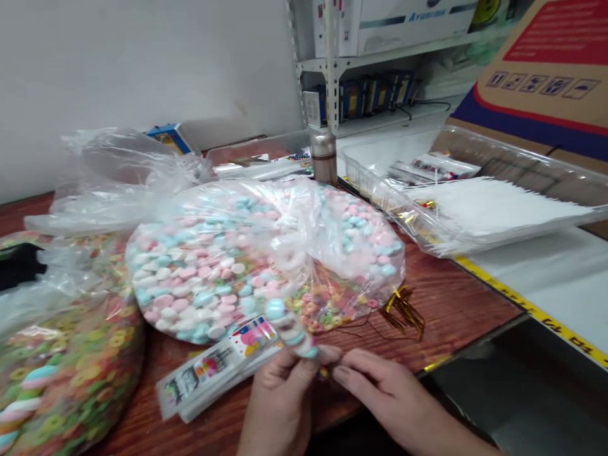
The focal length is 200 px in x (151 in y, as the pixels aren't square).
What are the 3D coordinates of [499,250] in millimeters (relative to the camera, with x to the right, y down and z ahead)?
(371, 57, 383)

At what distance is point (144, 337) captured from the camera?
0.325 m

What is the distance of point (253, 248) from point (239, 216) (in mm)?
91

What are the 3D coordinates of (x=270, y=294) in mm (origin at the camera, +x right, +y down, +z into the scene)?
(-61, 161, 365)

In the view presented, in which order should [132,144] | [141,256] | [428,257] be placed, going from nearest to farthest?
[141,256]
[428,257]
[132,144]

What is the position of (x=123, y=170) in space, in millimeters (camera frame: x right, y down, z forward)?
(-485, -207, 524)

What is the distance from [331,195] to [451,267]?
0.307 meters

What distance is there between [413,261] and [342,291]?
0.537ft

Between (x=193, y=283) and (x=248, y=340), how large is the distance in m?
0.149

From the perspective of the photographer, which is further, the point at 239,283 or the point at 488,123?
the point at 488,123

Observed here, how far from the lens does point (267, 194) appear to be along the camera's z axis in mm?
445

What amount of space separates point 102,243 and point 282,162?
20.31 inches

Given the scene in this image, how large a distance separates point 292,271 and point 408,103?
125.7cm

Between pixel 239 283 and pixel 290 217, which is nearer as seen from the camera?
pixel 239 283

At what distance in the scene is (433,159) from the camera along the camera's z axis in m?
0.565

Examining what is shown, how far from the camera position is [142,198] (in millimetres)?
377

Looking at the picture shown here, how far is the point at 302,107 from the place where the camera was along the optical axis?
95.8 cm

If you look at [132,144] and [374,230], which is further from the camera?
[132,144]

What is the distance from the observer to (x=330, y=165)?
515 mm

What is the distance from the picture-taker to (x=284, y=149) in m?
0.861

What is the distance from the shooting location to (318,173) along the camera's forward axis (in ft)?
1.754

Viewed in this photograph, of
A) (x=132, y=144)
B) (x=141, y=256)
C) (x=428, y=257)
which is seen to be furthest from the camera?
(x=132, y=144)

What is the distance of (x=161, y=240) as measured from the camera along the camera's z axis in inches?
14.20
